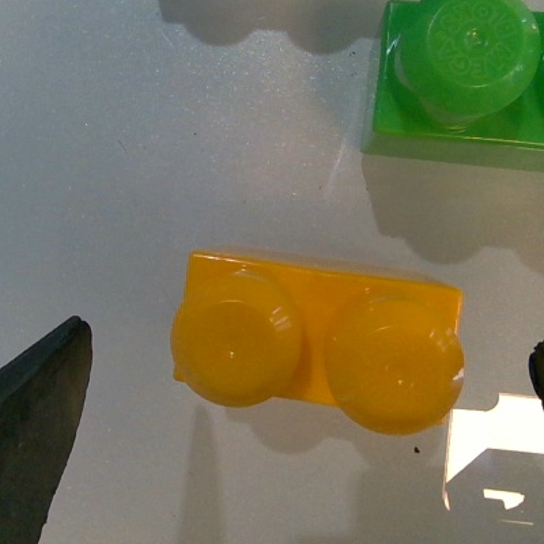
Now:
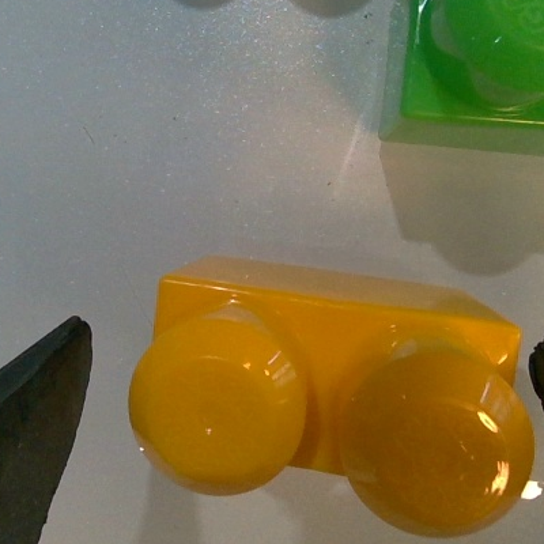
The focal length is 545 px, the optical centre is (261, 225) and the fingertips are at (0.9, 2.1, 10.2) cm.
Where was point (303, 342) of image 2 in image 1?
[299, 302]
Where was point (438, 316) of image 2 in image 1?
[403, 282]
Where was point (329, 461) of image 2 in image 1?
[320, 391]
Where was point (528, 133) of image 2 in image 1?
[469, 147]
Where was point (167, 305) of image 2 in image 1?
[196, 272]
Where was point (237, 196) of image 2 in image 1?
[245, 197]
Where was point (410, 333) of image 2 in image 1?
[381, 294]
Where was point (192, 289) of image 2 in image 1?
[214, 261]
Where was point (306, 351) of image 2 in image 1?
[301, 308]
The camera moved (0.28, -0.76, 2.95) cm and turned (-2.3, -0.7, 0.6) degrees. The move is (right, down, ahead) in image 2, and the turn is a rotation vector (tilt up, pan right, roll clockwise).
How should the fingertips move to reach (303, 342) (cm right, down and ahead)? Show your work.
In image 1: (299, 302)
Lens distortion: small
Corrected for the turn = (299, 302) rotated by (2.3, 0.7, -0.6) degrees = (306, 279)
Disparity in y = 279 - 342 = -63 px
Pixels from centre = 279 - 225 = 54 px
Depth = (focal length * move down - pixels from centre * move ahead) / disparity = (545 * (-0.76) - 54 * 2.95) / (-63) = (-414.2 - 159.3) / (-63) = -573.5 / (-63) = 9.1 cm
Right of the camera = (x - centre x) * depth / focal length = (303 - 261) * 9.1 / 545 = 0.7 cm
Down from the camera = (y - centre y) * depth / focal length = (342 - 225) * 9.1 / 545 = 2.0 cm
Offset = (right, down, depth) - fingertips = (0.7, 2.0, 9.1) - (0.9, 2.1, 10.2) = (-0.2, -0.1, -1.1) cm
Between the fingers? yes
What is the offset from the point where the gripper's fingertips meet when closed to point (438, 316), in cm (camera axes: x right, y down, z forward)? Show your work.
In image 1: (403, 282)
Lens distortion: small
Corrected for the turn = (403, 282) rotated by (2.3, 0.7, -0.6) degrees = (410, 259)
Disparity in y = 259 - 316 = -57 px
Pixels from centre = 259 - 225 = 34 px
Depth = (focal length * move down - pixels from centre * move ahead) / disparity = (545 * (-0.76) - 34 * 2.95) / (-57) = (-414.2 - 100.3) / (-57) = -514.5 / (-57) = 9.0 cm
Right of the camera = (x - centre x) * depth / focal length = (438 - 261) * 9.0 / 545 = 2.9 cm
Down from the camera = (y - centre y) * depth / focal length = (316 - 225) * 9.0 / 545 = 1.5 cm
Offset = (right, down, depth) - fingertips = (2.9, 1.5, 9.0) - (0.9, 2.1, 10.2) = (2.0, -0.6, -1.2) cm
Between the fingers? maybe
